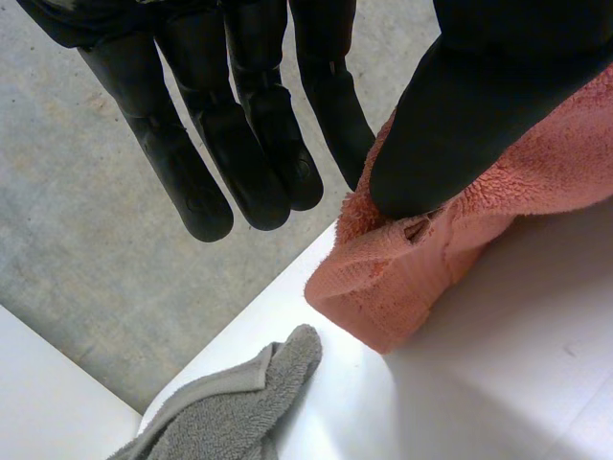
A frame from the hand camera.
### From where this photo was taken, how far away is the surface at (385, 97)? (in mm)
Depth: 716 millimetres.

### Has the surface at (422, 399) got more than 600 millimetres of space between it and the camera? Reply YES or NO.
NO

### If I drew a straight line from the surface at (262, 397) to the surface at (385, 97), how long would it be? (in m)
0.597 metres or so.

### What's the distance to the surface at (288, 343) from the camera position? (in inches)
Close to 14.4 inches.

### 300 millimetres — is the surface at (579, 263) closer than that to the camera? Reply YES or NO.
YES

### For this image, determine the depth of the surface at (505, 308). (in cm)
25.2 centimetres or so.

